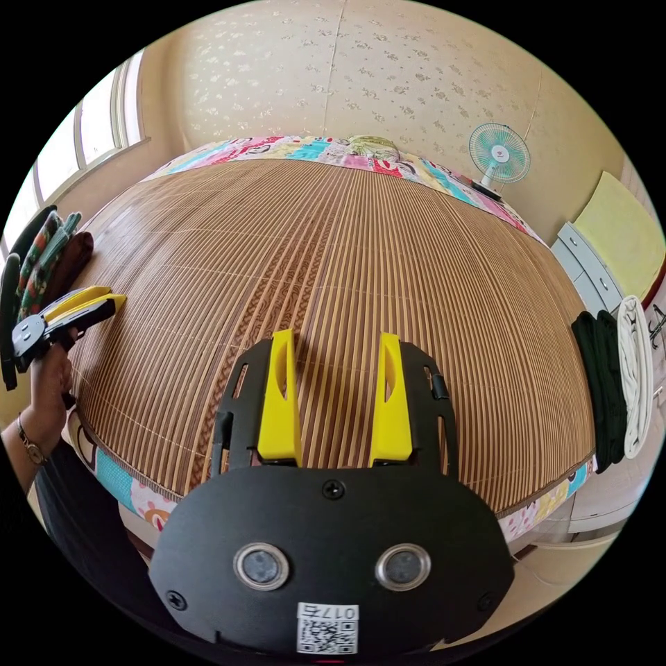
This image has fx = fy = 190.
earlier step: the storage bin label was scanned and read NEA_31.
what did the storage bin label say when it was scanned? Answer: the storage bin label read NEA_31.
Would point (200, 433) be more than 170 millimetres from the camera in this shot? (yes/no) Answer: No
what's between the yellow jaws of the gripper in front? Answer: nothing, they're open and empty
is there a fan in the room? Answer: yes, there's a fan over by the wall.
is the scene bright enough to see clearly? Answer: yes, it's well lit, with daylight coming in from the window on the left.
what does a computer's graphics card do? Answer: it handles the work of drawing images and video for the display.
